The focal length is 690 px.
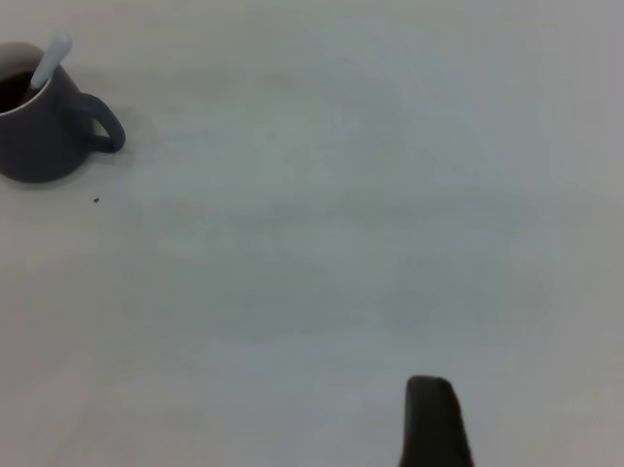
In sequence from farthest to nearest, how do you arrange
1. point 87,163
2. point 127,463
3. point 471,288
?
point 87,163 > point 471,288 > point 127,463

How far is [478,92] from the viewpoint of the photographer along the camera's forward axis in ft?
2.045

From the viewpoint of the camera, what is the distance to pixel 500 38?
65.5 centimetres

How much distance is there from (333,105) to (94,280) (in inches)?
10.07

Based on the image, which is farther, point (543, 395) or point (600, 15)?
point (600, 15)

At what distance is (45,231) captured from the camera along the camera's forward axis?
569 millimetres

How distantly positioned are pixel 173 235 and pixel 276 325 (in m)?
0.117

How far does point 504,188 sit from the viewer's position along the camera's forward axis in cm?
57.2

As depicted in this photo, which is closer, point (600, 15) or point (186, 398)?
point (186, 398)

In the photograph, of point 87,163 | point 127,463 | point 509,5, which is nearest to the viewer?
point 127,463

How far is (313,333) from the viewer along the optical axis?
515 mm

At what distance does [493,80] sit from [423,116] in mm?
76

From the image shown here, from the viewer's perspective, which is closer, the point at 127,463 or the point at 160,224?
the point at 127,463

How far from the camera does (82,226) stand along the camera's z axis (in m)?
0.570

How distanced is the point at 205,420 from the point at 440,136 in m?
0.307

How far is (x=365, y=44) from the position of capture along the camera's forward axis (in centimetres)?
65.7

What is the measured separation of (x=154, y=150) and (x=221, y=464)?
276 millimetres

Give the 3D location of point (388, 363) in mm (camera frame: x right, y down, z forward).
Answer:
(55, 94, 501)

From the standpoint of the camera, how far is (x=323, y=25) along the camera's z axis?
0.673m

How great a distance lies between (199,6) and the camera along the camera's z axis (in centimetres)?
69.2

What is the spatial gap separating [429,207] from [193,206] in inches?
7.65

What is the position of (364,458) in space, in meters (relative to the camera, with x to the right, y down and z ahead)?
(0.035, 0.152, 0.468)

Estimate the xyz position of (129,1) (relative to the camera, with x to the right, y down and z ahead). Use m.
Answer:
(-0.182, -0.232, 0.700)
